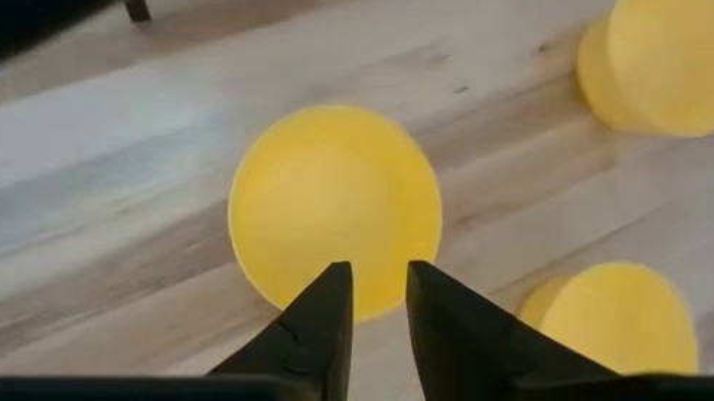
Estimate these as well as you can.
[INFO] the yellow bowl at (x=335, y=191) separation from fingertips: 18.6 cm
